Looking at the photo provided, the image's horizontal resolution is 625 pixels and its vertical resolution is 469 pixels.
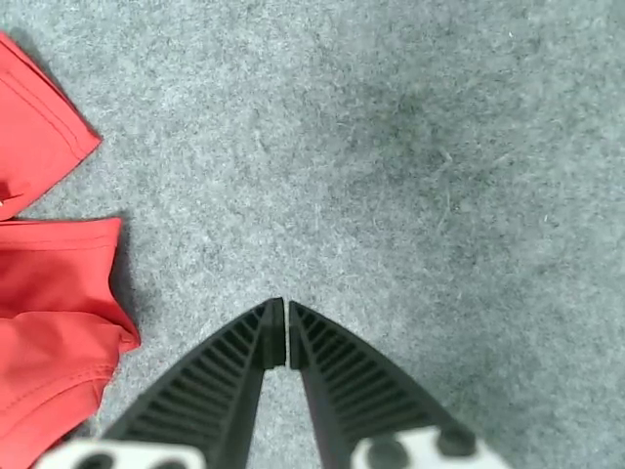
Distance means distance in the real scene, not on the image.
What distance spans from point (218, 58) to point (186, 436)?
0.776ft

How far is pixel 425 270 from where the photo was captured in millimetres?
252

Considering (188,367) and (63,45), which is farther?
(63,45)

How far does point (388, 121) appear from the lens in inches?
9.99

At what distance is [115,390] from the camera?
0.900 ft

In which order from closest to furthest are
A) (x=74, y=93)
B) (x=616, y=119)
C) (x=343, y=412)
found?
(x=343, y=412) → (x=616, y=119) → (x=74, y=93)

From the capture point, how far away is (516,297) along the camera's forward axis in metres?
0.247

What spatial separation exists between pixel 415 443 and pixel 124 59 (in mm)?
277

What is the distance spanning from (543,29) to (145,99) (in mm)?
233

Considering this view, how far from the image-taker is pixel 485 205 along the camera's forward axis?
0.248m

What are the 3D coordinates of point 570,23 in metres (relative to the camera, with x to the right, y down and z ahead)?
(0.143, -0.116, 0.242)

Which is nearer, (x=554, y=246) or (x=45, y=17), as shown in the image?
(x=554, y=246)

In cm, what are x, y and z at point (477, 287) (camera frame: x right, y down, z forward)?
(9.4, 2.9, 24.9)

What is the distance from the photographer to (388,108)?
25.4 cm

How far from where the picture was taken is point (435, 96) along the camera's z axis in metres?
0.251

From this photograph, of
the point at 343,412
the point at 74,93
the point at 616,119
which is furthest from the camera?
the point at 74,93

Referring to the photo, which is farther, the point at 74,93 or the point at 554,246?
the point at 74,93

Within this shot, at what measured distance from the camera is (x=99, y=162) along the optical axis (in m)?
0.273

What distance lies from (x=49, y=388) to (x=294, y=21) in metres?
0.234

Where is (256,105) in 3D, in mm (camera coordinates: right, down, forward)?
(-32, -78, 262)

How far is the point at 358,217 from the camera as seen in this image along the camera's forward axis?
0.839ft

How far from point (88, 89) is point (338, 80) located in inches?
6.08

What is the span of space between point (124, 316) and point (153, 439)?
0.201 meters
